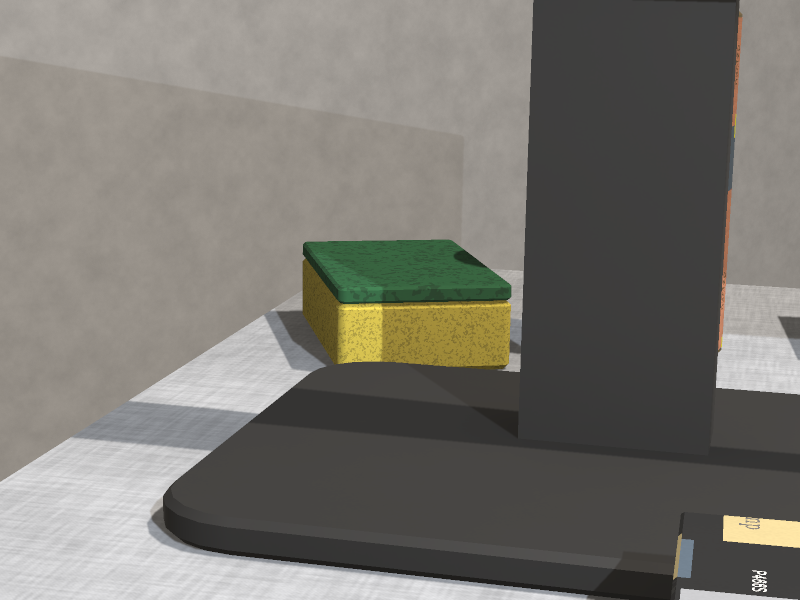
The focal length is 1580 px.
measured depth of the sponge at (406,303): 57.2cm
the spot at (761,31) or the spot at (353,158) in front: The spot at (353,158)
more remote of the spot at (716,299) and the spot at (339,140): The spot at (339,140)
range to the spot at (674,510): 40.5cm
depth reading for the spot at (524,324): 45.7cm
viewer distance to the spot at (674,315): 44.6cm
the spot at (524,324) ↔ the sponge at (406,303) distance: 12.0cm
